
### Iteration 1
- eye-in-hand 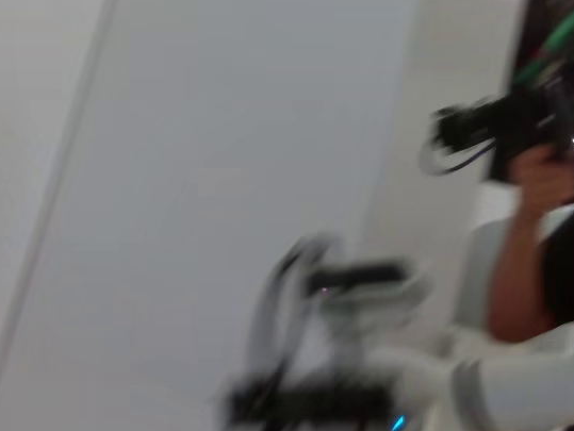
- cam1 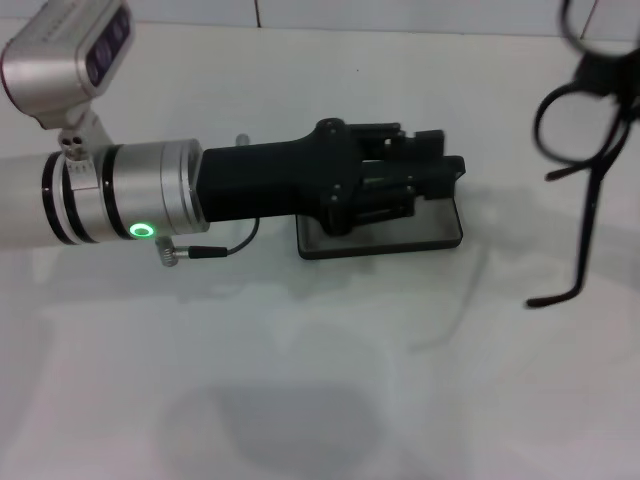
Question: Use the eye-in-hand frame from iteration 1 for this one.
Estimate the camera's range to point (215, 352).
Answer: Around 76.1 centimeters


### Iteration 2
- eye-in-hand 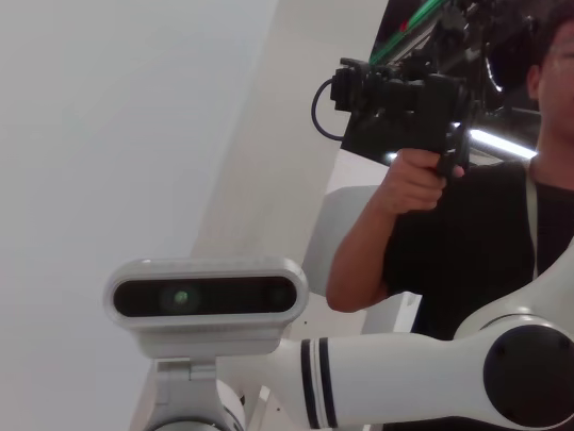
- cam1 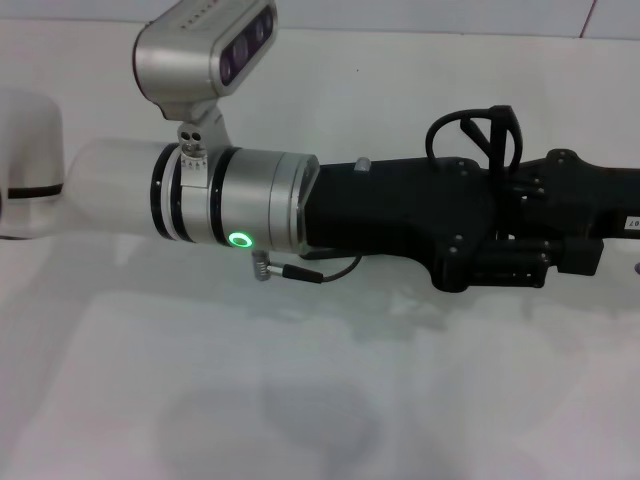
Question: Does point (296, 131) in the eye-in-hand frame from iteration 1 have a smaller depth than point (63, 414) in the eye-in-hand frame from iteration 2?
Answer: Nope

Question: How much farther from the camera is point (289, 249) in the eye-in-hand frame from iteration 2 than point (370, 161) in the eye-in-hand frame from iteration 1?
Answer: 77.4 centimeters

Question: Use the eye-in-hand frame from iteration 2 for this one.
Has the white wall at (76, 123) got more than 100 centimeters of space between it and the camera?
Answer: Nope

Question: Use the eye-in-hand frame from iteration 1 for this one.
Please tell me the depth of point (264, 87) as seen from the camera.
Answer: Around 80.1 centimeters

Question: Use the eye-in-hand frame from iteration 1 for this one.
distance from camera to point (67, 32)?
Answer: Around 69.7 centimeters

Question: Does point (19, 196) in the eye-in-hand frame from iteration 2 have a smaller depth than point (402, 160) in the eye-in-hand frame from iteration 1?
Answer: Yep

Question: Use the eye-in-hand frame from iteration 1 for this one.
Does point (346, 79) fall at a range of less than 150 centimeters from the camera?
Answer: Yep

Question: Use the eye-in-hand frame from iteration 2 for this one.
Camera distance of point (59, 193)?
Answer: Around 65.7 centimeters

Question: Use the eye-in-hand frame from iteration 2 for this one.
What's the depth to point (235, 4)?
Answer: Around 72.9 centimeters

